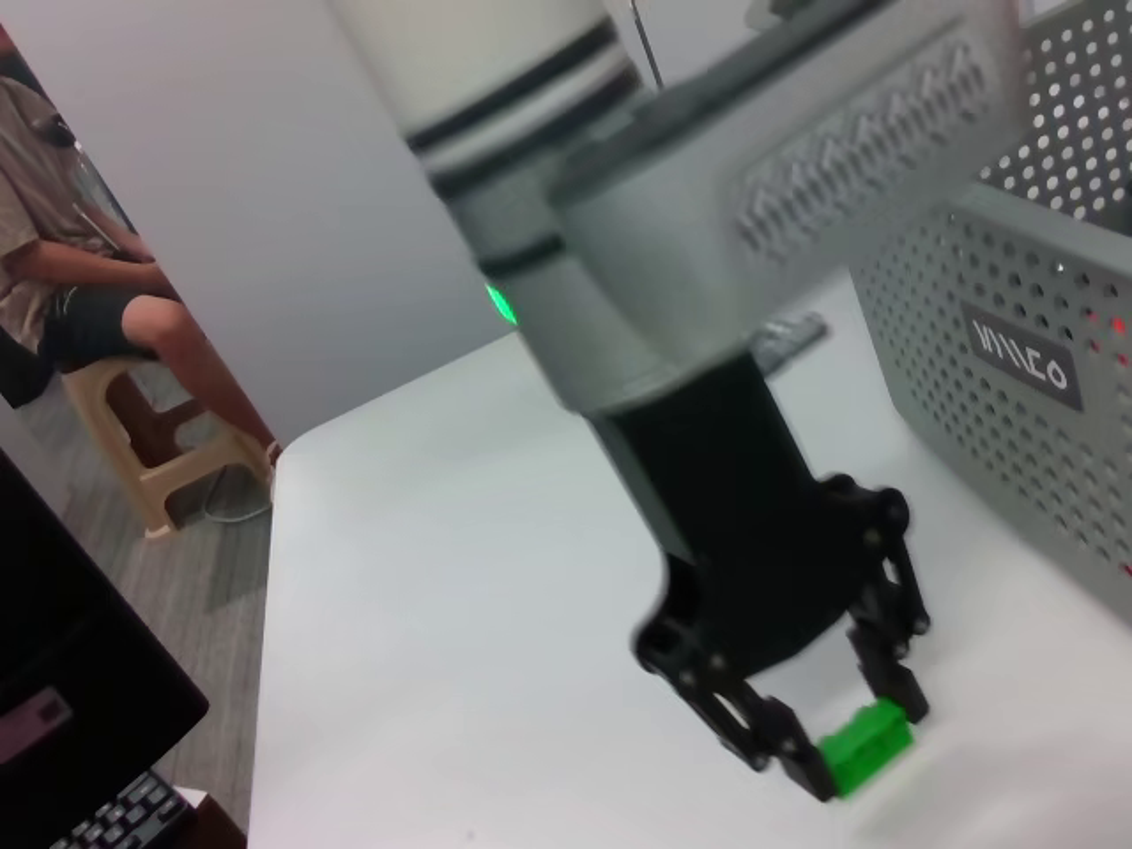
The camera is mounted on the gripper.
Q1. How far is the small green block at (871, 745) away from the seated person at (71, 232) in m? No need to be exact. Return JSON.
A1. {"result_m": 2.2}

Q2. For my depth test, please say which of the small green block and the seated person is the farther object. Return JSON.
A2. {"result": "seated person"}

